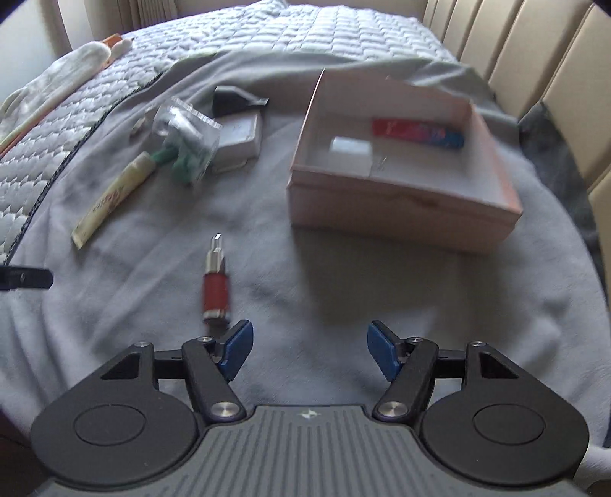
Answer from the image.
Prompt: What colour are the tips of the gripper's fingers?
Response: The tips of the gripper's fingers are blue.

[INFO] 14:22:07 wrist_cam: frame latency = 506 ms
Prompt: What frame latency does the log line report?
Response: The log line reports a frame latency of 506 ms.

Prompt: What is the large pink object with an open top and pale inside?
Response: It is an open box.

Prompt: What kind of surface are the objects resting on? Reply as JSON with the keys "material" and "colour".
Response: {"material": "fabric", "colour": "grey"}

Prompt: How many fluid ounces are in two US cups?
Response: There are 16 US fluid ounces in two US cups.

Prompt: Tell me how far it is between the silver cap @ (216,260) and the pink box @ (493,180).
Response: 27.1 centimetres

